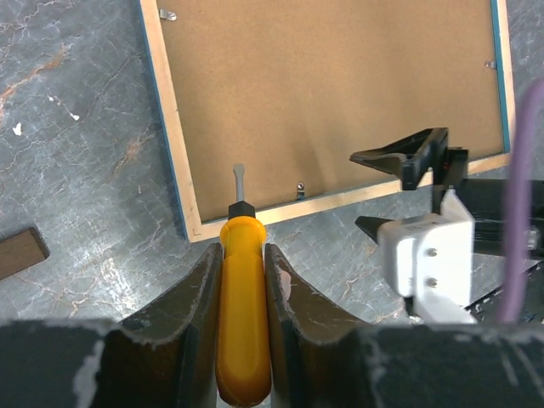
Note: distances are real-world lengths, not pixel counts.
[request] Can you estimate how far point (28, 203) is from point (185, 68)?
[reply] I get 18.8 centimeters.
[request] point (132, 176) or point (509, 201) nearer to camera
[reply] Pretty sure it's point (509, 201).
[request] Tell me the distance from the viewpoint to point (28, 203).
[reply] Point (28, 203) sits about 30.8 centimeters away.
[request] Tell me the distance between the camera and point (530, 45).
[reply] It's roughly 51.5 centimeters from the lens.
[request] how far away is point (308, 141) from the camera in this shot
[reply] It's 39.6 centimeters away.
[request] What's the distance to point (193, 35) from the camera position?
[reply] Point (193, 35) sits about 34.7 centimeters away.
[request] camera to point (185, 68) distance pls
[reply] It's 34.7 centimeters away.
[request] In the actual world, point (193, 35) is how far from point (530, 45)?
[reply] About 45.7 centimeters, straight-line.
